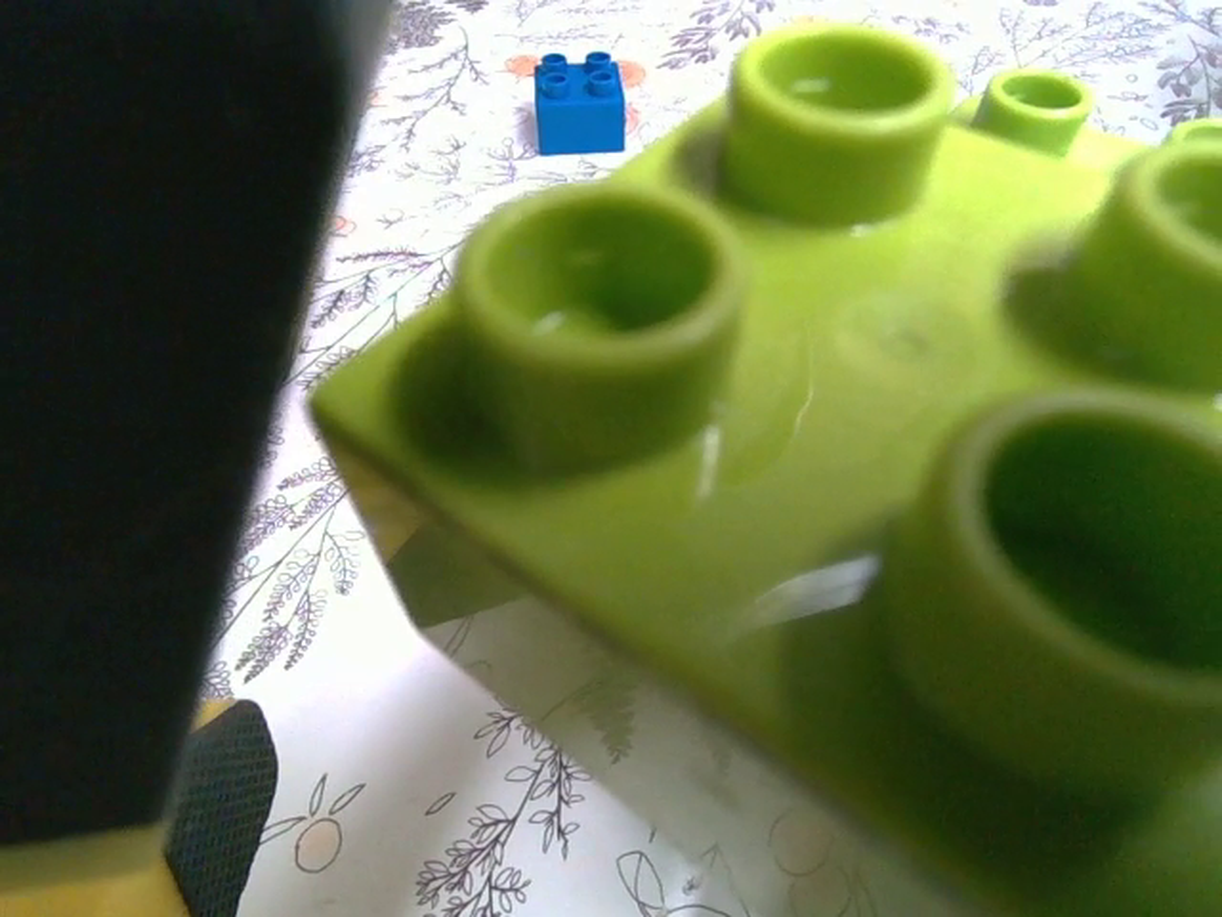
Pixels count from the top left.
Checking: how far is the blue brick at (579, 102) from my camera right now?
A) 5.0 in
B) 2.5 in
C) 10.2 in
C)

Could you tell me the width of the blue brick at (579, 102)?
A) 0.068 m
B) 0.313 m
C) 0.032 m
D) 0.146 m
C)

